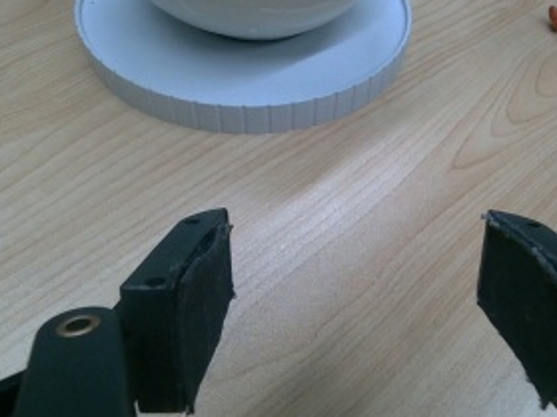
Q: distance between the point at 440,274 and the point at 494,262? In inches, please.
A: 2.5 inches
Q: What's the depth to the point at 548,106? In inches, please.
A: 8.1 inches
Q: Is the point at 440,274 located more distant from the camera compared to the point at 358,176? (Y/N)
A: N
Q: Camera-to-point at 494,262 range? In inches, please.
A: 3.6 inches
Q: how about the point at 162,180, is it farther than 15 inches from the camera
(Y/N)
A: N
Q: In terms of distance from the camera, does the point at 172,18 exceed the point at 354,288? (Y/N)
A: Y
